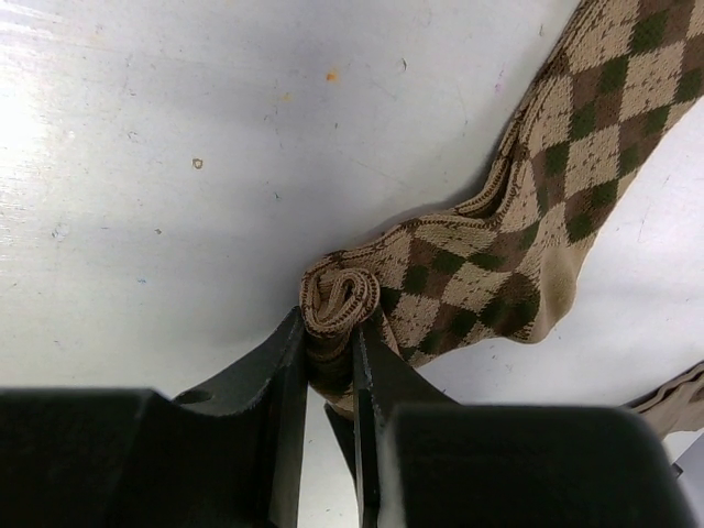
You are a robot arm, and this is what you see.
Measured from the camera, the small roll at pixel (342, 298) is 0.140 m away.
Compared with the fingertips, the small roll at pixel (342, 298) sits off to the side by 0.003 m right.
